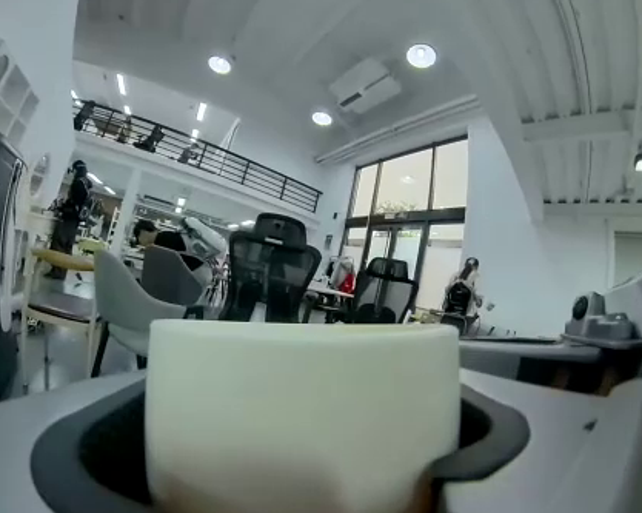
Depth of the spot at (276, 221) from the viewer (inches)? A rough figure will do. about 47 in
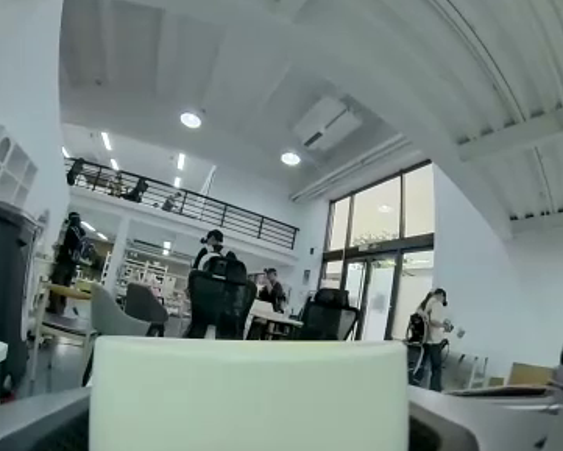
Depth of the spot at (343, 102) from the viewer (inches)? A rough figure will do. about 206 in
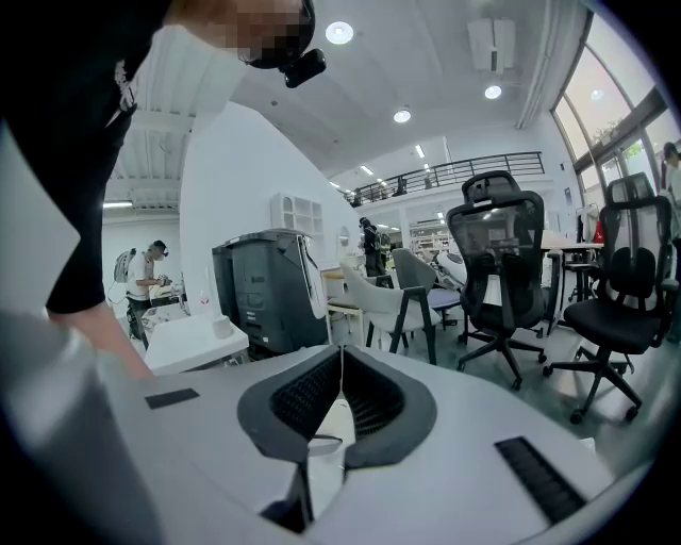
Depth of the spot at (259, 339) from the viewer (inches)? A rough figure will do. about 44 in
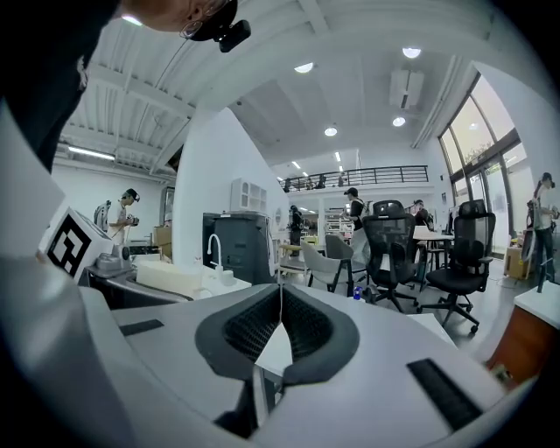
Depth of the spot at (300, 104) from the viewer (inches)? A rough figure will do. about 166 in
